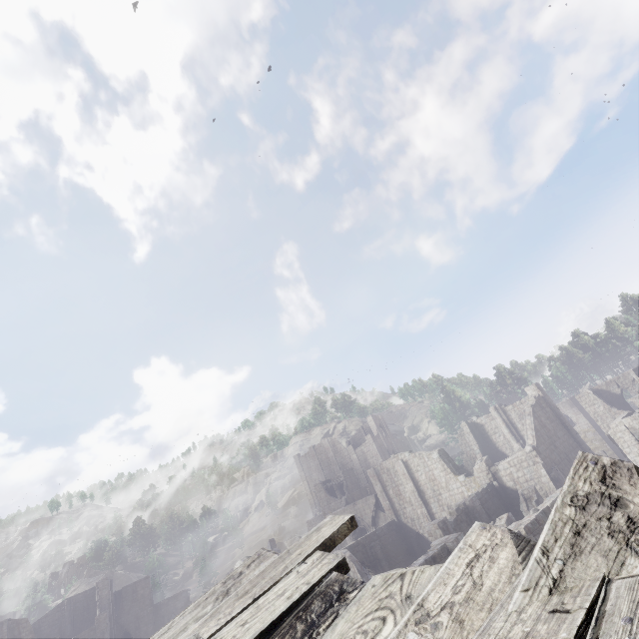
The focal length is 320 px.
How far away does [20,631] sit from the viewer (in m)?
39.8

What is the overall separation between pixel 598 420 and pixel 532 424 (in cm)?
1383

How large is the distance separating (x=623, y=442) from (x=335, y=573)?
32650 millimetres

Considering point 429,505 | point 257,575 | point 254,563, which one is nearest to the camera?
point 257,575

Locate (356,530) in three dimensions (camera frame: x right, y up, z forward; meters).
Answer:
(5.06, -28.52, 43.16)

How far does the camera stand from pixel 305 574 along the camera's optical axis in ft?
10.8

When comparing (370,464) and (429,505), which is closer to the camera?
(429,505)

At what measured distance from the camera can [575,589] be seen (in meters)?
1.56

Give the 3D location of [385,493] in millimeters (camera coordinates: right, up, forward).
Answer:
(8241, -21625, 39656)

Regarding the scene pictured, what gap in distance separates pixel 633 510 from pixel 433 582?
1369mm

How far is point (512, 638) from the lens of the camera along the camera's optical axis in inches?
57.5

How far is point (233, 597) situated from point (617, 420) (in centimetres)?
3380

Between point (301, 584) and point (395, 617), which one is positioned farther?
point (301, 584)

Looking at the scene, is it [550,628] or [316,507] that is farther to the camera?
[316,507]

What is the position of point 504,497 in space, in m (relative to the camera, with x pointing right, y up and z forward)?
(16.75, -16.12, 28.89)

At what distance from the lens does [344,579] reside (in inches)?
115

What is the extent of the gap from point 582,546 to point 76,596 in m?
74.4

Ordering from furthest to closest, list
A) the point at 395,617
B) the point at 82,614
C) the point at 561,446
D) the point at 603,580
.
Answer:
the point at 82,614
the point at 561,446
the point at 395,617
the point at 603,580

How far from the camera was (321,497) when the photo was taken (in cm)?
5875

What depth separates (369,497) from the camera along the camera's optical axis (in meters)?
41.7

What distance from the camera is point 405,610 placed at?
2.20 m

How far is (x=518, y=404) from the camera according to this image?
120ft

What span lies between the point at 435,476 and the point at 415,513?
5.72 m
